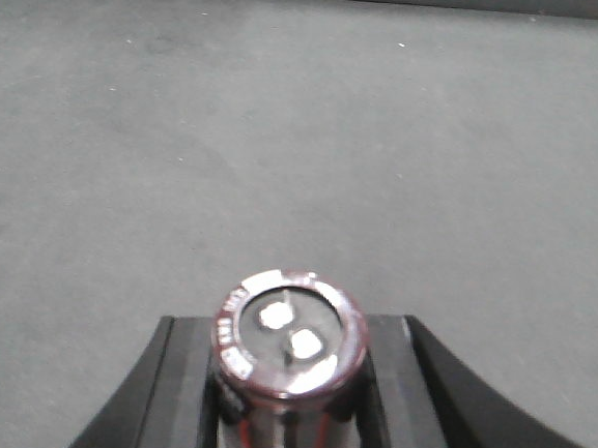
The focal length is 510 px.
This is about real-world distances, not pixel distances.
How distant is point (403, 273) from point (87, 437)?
0.47 meters

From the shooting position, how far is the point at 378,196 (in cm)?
59.7

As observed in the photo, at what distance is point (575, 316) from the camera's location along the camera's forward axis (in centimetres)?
51.2

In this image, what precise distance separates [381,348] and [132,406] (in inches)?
1.87

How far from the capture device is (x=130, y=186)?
58.5 cm

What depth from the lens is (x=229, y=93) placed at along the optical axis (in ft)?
2.31

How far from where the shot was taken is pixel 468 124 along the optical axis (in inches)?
26.94

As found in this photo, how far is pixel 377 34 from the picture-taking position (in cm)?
80.9

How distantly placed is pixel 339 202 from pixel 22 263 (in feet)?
1.11

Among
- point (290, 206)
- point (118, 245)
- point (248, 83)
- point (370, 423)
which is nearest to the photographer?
point (370, 423)

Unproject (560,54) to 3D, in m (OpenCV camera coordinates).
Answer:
(0.398, -0.260, 0.794)

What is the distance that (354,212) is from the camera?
580 mm

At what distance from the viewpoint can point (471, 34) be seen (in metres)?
0.82

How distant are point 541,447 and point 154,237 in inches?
19.95

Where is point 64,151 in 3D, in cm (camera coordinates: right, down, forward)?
(-28.4, -8.8, 61.5)

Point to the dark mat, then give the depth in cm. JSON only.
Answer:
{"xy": [267, 139], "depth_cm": 64.9}

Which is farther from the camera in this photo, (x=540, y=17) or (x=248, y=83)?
(x=540, y=17)

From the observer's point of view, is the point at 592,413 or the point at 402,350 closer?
the point at 402,350
